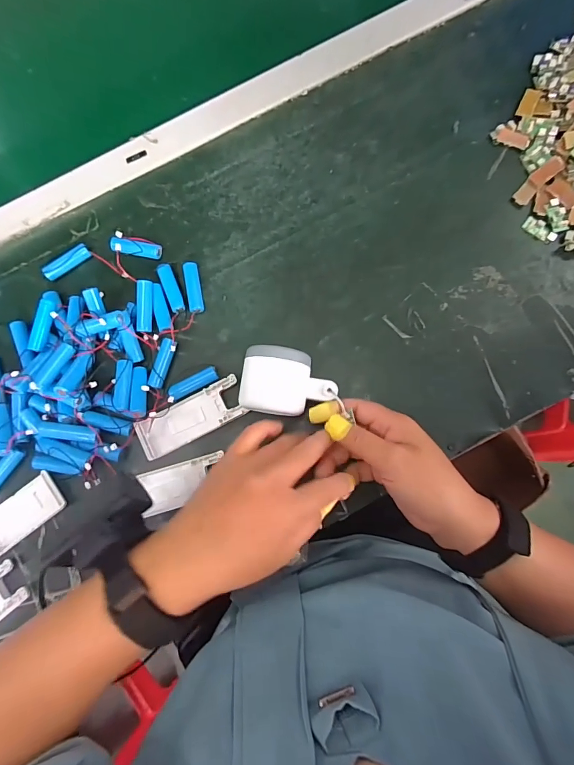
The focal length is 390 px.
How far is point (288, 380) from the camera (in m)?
0.34
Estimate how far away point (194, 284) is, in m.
0.39
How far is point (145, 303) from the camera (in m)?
0.38
